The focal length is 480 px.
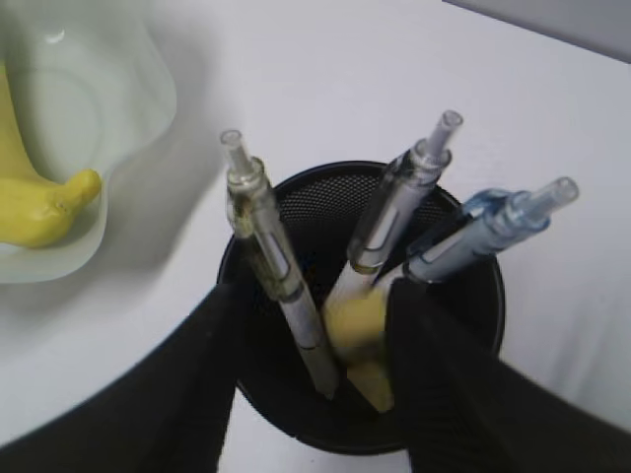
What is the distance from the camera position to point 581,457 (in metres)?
0.056

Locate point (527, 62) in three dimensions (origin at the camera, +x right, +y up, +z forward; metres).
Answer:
(0.110, 0.081, 0.254)

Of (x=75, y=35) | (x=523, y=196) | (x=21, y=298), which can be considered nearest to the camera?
(x=523, y=196)

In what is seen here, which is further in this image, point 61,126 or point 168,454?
point 61,126

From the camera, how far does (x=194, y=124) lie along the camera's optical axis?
25.6 cm

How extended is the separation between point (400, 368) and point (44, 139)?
0.246m

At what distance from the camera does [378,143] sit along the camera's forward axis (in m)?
0.249

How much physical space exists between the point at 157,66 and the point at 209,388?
183 mm

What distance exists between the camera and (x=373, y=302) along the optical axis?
0.524 feet

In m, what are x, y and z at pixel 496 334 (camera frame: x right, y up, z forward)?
(0.052, -0.034, 0.141)

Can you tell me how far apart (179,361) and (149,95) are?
0.199 m

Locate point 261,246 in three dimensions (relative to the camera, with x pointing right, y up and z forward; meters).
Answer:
(-0.015, -0.007, 0.126)

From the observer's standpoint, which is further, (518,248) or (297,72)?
(297,72)

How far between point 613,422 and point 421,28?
8.33 inches

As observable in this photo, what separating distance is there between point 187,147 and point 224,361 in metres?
0.166

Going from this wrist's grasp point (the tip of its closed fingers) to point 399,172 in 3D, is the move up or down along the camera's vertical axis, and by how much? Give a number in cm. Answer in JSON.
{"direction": "up", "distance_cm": 3.8}

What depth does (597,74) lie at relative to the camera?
249 mm

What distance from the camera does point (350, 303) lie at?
163 mm

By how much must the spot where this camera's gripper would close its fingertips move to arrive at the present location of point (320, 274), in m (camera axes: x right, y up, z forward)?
(0.003, 0.001, 0.086)

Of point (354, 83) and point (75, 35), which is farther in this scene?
point (75, 35)

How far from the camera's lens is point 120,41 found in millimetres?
268

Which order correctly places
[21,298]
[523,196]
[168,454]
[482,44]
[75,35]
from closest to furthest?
1. [168,454]
2. [523,196]
3. [21,298]
4. [482,44]
5. [75,35]

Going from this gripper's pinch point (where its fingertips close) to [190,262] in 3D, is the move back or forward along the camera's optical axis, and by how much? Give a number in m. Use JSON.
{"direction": "forward", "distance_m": 0.115}

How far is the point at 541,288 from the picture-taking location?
0.221 meters

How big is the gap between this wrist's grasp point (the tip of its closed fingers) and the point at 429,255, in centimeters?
4.1

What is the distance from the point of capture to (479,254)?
0.128 m

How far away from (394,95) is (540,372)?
150 millimetres
